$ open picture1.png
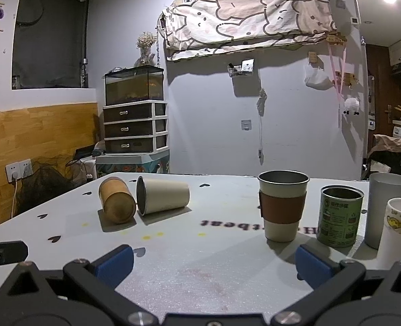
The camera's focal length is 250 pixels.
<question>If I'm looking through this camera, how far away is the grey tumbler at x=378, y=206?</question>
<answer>Looking through the camera, the grey tumbler at x=378, y=206 is about 11.8 inches away.</answer>
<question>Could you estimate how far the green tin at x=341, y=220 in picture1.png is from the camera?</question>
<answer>The camera is separated from the green tin at x=341, y=220 in picture1.png by 12.8 inches.</answer>
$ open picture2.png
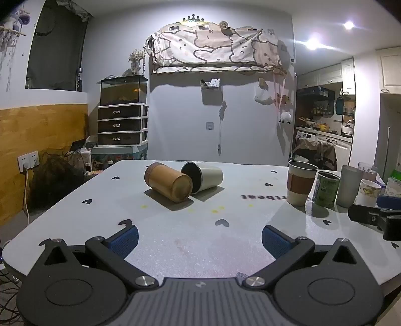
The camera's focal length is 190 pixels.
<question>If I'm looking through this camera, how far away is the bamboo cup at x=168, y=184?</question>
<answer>Along the camera's viewing axis, the bamboo cup at x=168, y=184 is 16.2 inches out.</answer>
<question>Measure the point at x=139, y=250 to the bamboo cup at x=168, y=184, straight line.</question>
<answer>Measured in 3D, the distance from the point at x=139, y=250 to the bamboo cup at x=168, y=184 is 6.8 inches.</answer>
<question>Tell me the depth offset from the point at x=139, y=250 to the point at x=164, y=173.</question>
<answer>The depth of the point at x=164, y=173 minus the depth of the point at x=139, y=250 comes out to 6.5 inches.</answer>
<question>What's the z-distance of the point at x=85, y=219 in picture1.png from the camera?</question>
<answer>The z-distance from the camera to the point at x=85, y=219 in picture1.png is 20.1 inches.</answer>
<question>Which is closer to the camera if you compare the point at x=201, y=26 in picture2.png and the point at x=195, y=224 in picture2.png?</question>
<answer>Of the point at x=195, y=224 in picture2.png and the point at x=201, y=26 in picture2.png, the one nearer the lens is the point at x=195, y=224 in picture2.png.</answer>
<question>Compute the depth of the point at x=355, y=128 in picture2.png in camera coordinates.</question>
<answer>The distance between the camera and the point at x=355, y=128 in picture2.png comes out to 60.3 inches.</answer>
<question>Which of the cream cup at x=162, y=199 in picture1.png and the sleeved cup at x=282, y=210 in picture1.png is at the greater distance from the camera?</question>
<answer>When the cream cup at x=162, y=199 in picture1.png and the sleeved cup at x=282, y=210 in picture1.png are compared by camera distance, the farther is the cream cup.</answer>
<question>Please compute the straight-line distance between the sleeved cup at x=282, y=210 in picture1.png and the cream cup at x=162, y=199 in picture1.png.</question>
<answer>In the real scene, the sleeved cup at x=282, y=210 in picture1.png and the cream cup at x=162, y=199 in picture1.png are separated by 9.8 inches, point to point.</answer>
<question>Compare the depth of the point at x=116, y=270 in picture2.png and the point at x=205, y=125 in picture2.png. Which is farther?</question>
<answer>Comparing how far the point at x=116, y=270 in picture2.png and the point at x=205, y=125 in picture2.png are from the camera, the farther is the point at x=205, y=125 in picture2.png.</answer>
